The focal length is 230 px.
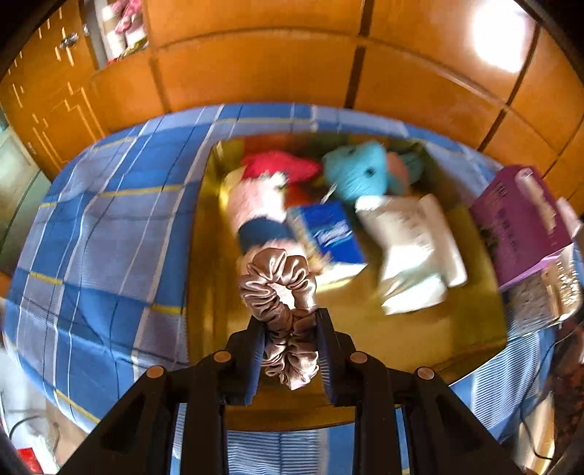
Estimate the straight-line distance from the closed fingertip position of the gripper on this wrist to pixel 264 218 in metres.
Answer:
0.089

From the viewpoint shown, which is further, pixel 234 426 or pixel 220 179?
pixel 220 179

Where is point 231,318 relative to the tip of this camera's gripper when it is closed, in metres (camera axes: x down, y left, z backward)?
(0.022, 0.051, -0.056)

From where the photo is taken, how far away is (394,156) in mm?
249

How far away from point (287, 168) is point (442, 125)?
1.393 feet

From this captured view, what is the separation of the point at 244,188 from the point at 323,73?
0.309 meters

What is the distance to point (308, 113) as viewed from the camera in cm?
33.9

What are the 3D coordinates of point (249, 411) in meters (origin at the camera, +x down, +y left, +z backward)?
(0.116, 0.030, -0.133)

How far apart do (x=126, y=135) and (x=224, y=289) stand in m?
0.440

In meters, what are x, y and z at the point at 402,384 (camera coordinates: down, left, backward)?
(0.048, -0.041, -0.064)

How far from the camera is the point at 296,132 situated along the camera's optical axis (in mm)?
239

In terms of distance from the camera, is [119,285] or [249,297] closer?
[249,297]

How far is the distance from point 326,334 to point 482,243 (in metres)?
0.210

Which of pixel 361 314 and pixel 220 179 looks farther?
pixel 220 179

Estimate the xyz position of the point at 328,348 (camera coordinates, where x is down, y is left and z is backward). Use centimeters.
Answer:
(3.8, -1.5, -8.4)

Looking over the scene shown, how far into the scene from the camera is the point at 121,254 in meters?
0.208

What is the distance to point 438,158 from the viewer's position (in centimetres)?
31.4

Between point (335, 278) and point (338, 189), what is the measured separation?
0.093m

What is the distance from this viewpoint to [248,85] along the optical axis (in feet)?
1.105

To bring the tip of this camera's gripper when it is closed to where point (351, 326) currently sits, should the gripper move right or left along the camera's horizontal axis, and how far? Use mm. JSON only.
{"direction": "right", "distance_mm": 55}

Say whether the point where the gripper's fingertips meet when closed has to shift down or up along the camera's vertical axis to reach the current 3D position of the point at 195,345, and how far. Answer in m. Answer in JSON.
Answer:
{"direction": "down", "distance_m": 0.030}

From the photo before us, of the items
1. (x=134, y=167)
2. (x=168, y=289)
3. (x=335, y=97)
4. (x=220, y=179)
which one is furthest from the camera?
(x=335, y=97)

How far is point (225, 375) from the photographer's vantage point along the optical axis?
7.0 centimetres

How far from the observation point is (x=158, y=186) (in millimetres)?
264

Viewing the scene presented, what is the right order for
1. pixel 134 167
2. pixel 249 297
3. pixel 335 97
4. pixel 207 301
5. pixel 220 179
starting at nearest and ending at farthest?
pixel 249 297 → pixel 207 301 → pixel 220 179 → pixel 134 167 → pixel 335 97

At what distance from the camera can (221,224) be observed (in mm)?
230

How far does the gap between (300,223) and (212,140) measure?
22.6 cm
